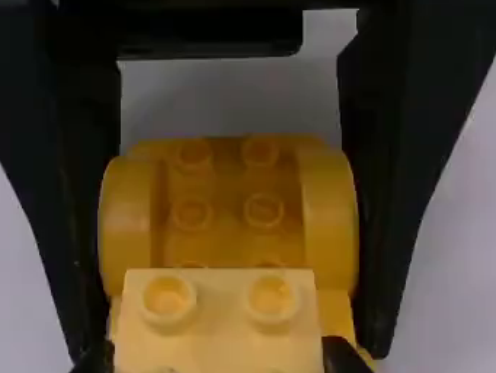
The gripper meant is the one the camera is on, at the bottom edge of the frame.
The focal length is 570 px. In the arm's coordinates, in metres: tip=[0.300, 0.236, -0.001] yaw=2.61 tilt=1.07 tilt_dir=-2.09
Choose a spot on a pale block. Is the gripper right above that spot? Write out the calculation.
Pale block: at (217, 366)
Going straight down, the gripper lands at: (225, 372)
Offset right in the image ~ -0.001 m
Offset up in the image ~ -0.003 m
Image right, in the arm's axes = (cos(yaw), sin(yaw)) = (cos(2.61), sin(2.61)) = (-0.862, 0.507)
Image up, in the arm's axes = (-sin(yaw), cos(yaw)) = (-0.507, -0.862)
Move = offset right * image right + offset up * image up = -0.001 * (-0.862, 0.507) + (-0.003) * (-0.507, -0.862) = (0.002, 0.002) m
New position = tip + move = (0.300, 0.236) + (0.002, 0.002) = (0.302, 0.238) m
Length of the move = sqrt(0.002**2 + 0.002**2) = 0.003 m
Lined up (within 0.02 m)? 0.003 < 0.02, so yes
